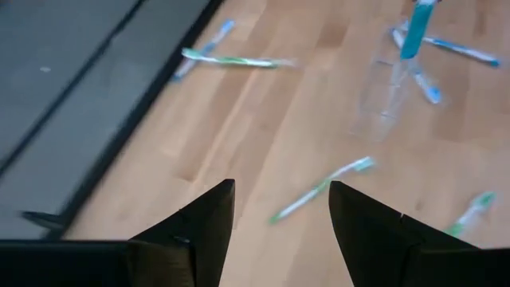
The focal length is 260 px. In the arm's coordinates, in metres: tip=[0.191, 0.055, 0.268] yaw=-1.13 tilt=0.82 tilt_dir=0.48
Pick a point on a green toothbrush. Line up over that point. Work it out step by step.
Green toothbrush: pixel (482, 202)
Where the gripper would land: (273, 251)
Gap right in the picture ~ 0.302 m
Gap up in the picture ~ 0.063 m
Picture right, in the arm's axes = (cos(yaw), sin(yaw)) = (cos(-1.13), sin(-1.13)) = (0.427, -0.904)
Picture up, in the arm's axes = (-sin(yaw), cos(yaw)) = (0.904, 0.427)
Move = gap right * picture right + gap up * picture up = 0.302 * (0.427, -0.904) + 0.063 * (0.904, 0.427) = (0.186, -0.246) m
New position = tip + move = (0.191, 0.055) + (0.186, -0.246) = (0.377, -0.191) m
Length of the move = sqrt(0.186**2 + (-0.246)**2) = 0.308 m
Lined up before the move (within 0.02 m)? 0.308 >= 0.02, so no
